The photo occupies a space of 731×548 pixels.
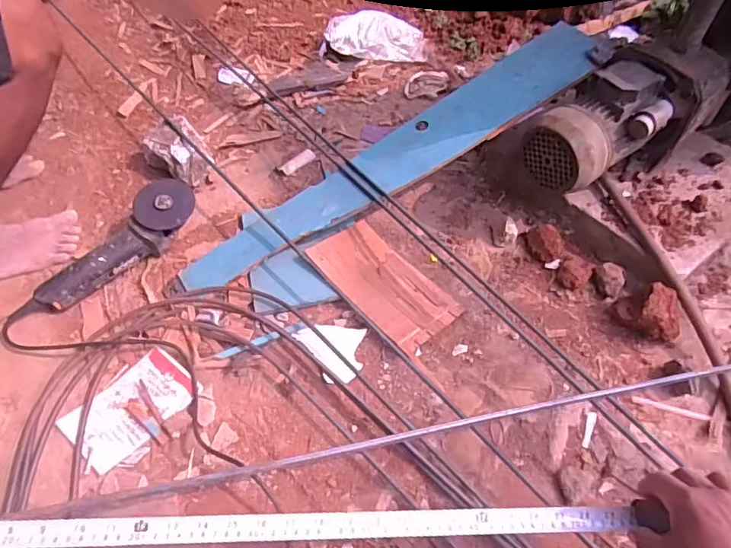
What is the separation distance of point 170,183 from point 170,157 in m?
0.135

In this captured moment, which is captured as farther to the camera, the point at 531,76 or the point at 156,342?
the point at 531,76

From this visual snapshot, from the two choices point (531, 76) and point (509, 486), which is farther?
point (531, 76)

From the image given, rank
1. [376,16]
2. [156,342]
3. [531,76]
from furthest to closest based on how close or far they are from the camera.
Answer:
[376,16] → [531,76] → [156,342]

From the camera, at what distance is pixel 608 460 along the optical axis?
2.272ft

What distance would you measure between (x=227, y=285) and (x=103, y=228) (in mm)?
289

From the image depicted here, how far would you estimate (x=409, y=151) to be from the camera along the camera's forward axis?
0.888 m

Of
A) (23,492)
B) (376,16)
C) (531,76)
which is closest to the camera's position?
(23,492)

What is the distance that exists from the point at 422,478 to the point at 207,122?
0.842m

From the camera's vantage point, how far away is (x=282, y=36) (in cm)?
126.8

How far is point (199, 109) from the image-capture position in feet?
3.687

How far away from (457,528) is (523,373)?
1.109 ft

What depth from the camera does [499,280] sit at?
874 mm

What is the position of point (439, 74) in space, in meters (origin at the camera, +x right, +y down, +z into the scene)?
(0.170, -0.459, 1.172)

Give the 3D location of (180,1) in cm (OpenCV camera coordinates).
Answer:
(-51.0, -75.2, 141.2)

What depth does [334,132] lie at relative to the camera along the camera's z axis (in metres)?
1.077

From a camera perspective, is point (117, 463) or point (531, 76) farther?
point (531, 76)

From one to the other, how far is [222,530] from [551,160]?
0.685m

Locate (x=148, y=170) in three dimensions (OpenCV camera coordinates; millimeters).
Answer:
(-431, -205, 1013)

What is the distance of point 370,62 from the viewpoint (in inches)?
47.60

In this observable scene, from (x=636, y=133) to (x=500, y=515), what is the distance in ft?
2.009

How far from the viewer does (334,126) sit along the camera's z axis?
1090 millimetres

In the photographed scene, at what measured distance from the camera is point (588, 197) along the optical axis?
0.876m
